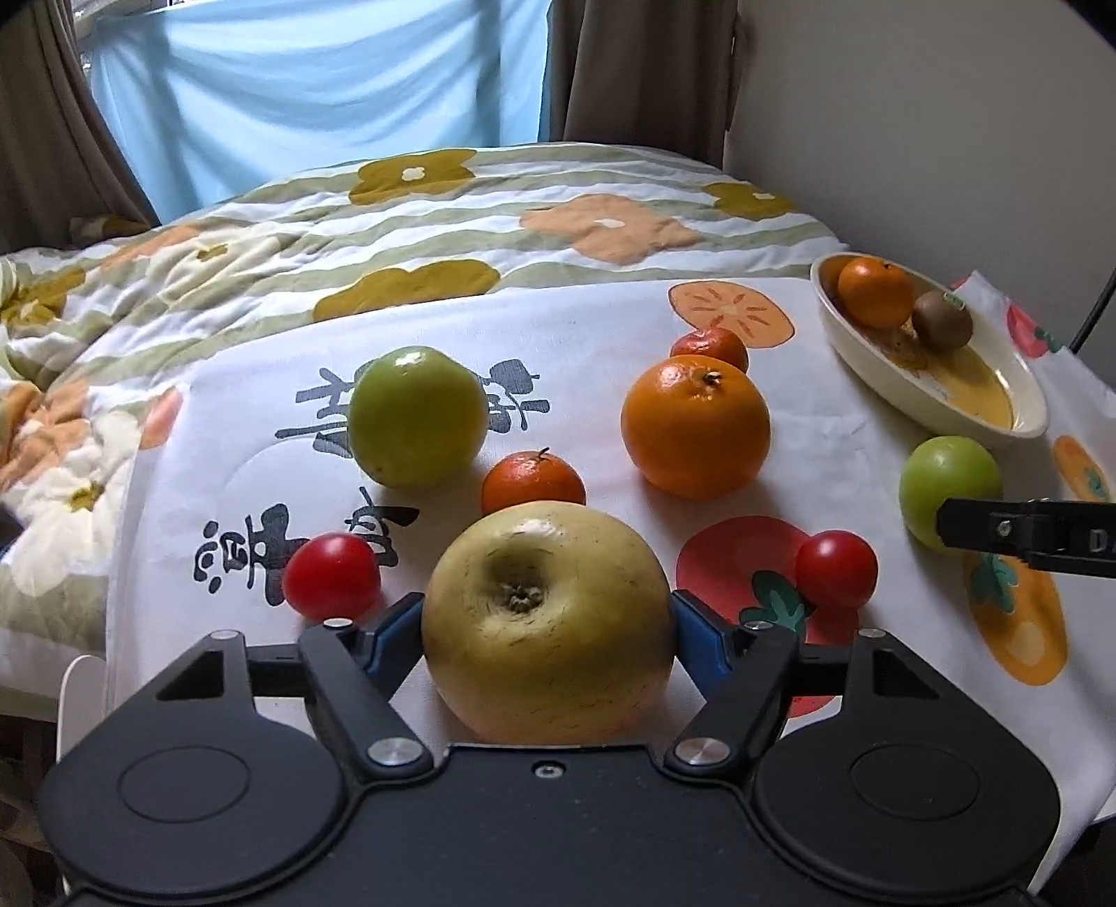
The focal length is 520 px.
Operator: Would a robot that believes the orange near <695, 423> is further left than the red cherry tomato near <331, 578> in this view be mistaken?
Robot: Yes
Operator: To put a marker next to the orange near <695, 423> on the side nearest the red cherry tomato near <331, 578>, should it go on the left or right of the orange near <695, 423> in the photo?
Robot: Left
